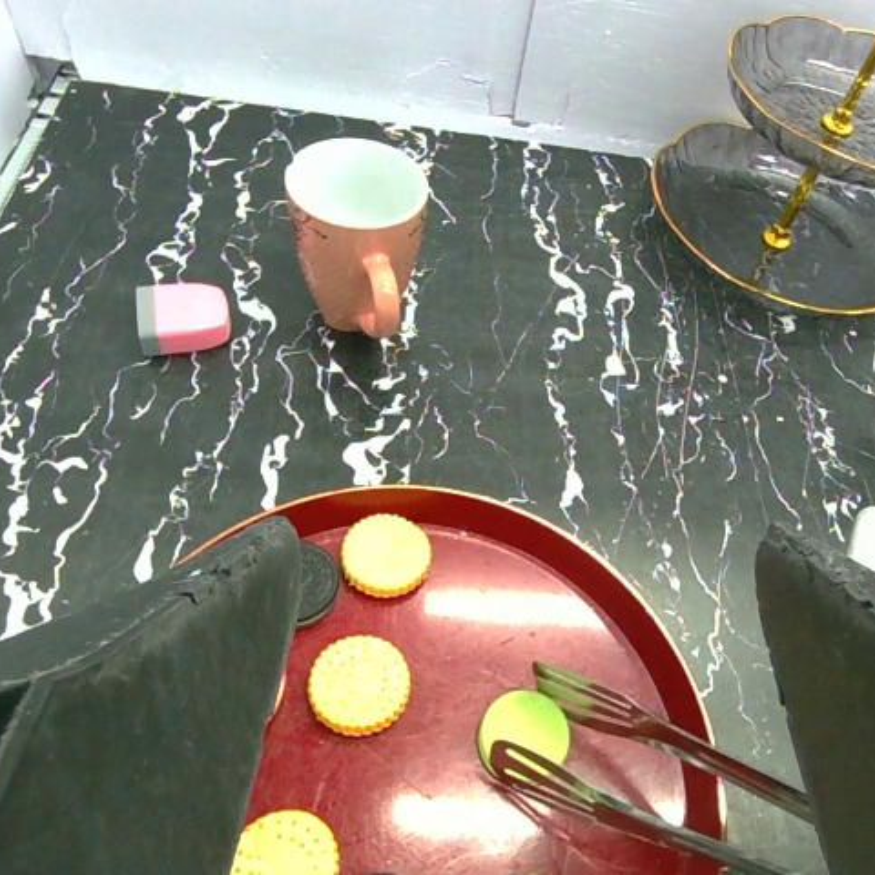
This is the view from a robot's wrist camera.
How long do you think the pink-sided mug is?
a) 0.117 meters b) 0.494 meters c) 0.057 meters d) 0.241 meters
a
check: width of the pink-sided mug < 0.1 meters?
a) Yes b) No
a
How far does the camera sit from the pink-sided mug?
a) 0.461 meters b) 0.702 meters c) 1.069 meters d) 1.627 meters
a
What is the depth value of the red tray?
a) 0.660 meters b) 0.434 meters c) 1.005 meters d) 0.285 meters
b
